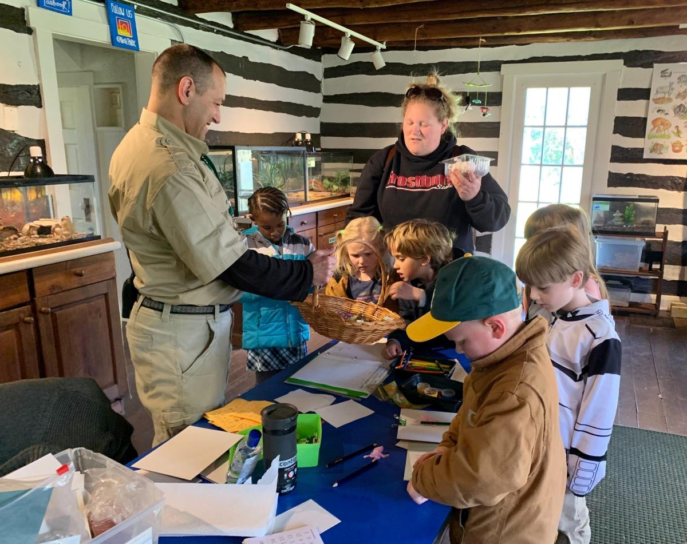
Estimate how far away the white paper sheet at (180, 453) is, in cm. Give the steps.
Opposite edges: (132, 466), (241, 436)
Real size parallel to the image plane ≈ 27.4 cm
Apparent size = √((241 − 132)² + (466 − 436)²) = 113 px
Focal length ≈ 520 px
Distance from the camera = focal length × real size ÷ apparent size = 520 × 27.4 ÷ 113 = 126.1 cm
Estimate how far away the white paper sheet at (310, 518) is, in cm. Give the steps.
Opposite edges: (274, 519), (340, 521)
Real size parallel to the image plane ≈ 13.3 cm
Apparent size = √((340 − 274)² + (521 − 519)²) = 66 px
Distance from the camera = focal length × real size ÷ apparent size = 520 × 13.3 ÷ 66 = 104.8 cm
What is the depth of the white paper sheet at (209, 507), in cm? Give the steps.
Opposite edges: (162, 509), (275, 511)
Real size parallel to the image plane ≈ 22.5 cm
Apparent size = √((275 − 162)² + (511 − 509)²) = 113 px
Distance from the camera = focal length × real size ÷ apparent size = 520 × 22.5 ÷ 113 = 103.5 cm
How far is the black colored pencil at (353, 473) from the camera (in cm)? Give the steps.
Opposite edges: (332, 486), (379, 460)
Real size parallel to the image plane ≈ 12.3 cm
Apparent size = √((379 − 332)² + (486 − 460)²) = 54 px
Distance from the camera = focal length × real size ÷ apparent size = 520 × 12.3 ÷ 54 = 118.4 cm
